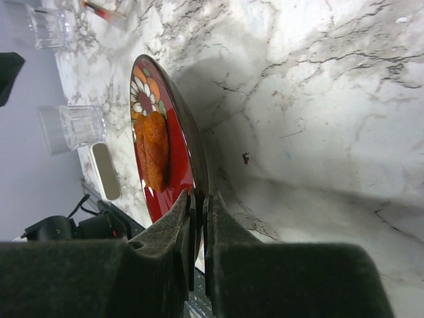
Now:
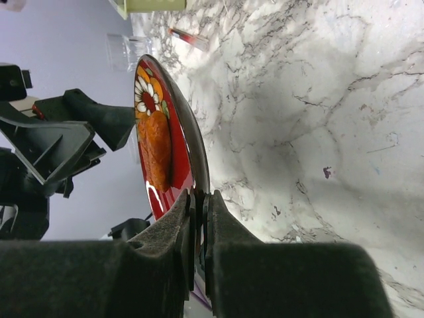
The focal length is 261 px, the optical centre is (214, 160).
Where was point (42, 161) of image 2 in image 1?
out of view
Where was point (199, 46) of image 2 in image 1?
[116, 23]
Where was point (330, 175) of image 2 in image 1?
[248, 160]
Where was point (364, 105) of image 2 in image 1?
[276, 91]
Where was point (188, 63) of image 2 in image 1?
[106, 43]
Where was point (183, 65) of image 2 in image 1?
[101, 45]
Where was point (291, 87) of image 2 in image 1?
[210, 72]
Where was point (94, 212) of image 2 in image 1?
[4, 213]
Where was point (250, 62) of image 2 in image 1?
[169, 44]
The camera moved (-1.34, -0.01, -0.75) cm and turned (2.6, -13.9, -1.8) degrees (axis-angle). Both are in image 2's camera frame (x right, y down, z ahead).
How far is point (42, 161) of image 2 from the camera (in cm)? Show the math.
In image 1: out of view, so can't triangulate
Depth by eye ≈ 26.9 cm
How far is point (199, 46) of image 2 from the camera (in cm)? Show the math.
In image 1: (116, 23)
Lens distortion: small
Without the rotation = (116, 23) rotated by (-2.6, 13.9, 1.8) degrees = (188, 43)
Shift in x = 188 − 199 = -11 px
Pixels from centre = 188 − 214 = -26 px
Depth = (focal length × move right − pixels from centre × move ahead) / shift = (261 × (-1.34) − (-26) × (-0.75)) / (-11) = (-349.74 − 19.5) / (-11) = -369.24 / (-11) = 33.6 cm
